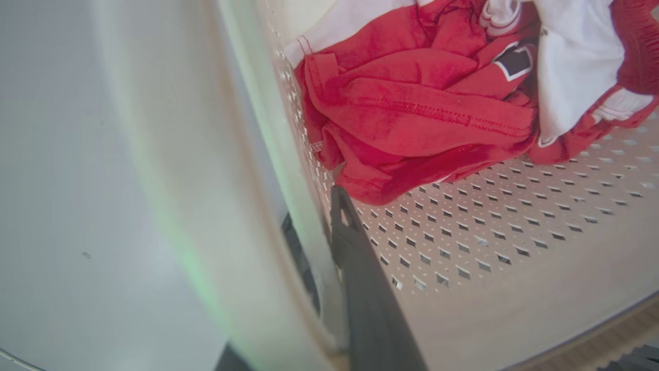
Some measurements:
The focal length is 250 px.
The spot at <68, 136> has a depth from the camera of 9.5 inches.
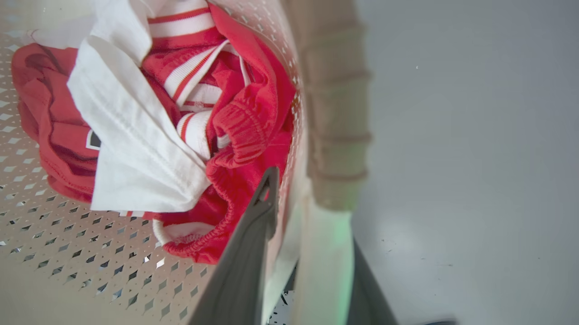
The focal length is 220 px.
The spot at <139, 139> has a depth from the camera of 5.6 inches.
